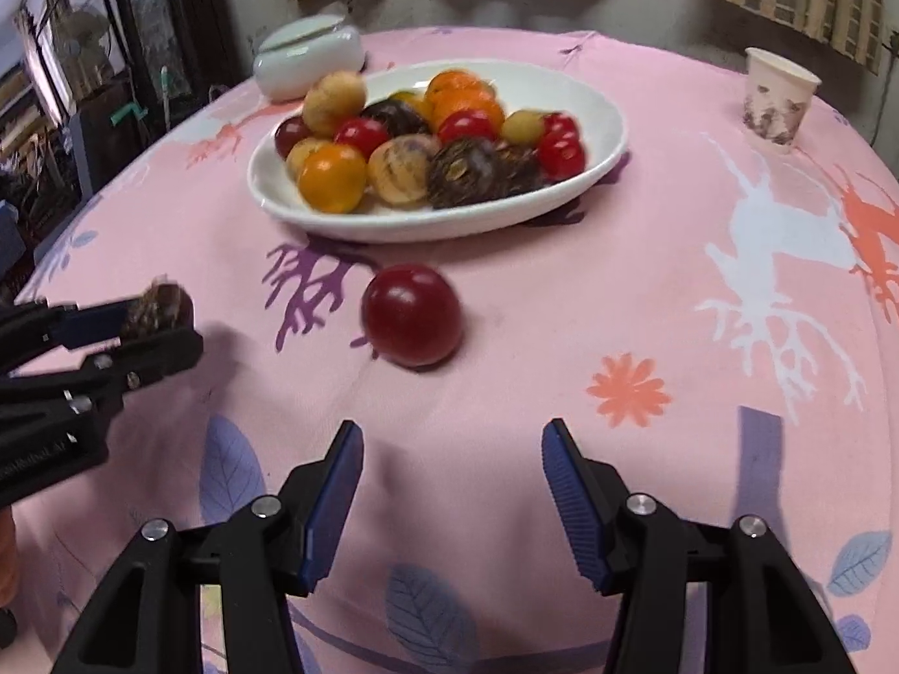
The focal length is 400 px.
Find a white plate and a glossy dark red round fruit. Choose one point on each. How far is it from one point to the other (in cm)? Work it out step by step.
White plate: at (525, 87), depth ≈ 28.6 cm
Glossy dark red round fruit: at (411, 310), depth ≈ 14.2 cm
Gap across the image ≈ 20.9 cm
Depth gap = 28.6 - 14.2 = 14.4 cm
Distance = √(gap across the image² + depth gap²) = √(20.9² + 14.4²) = 25.4 cm
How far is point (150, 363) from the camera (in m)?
0.115
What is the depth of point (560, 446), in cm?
10.5
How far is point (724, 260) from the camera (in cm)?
17.8
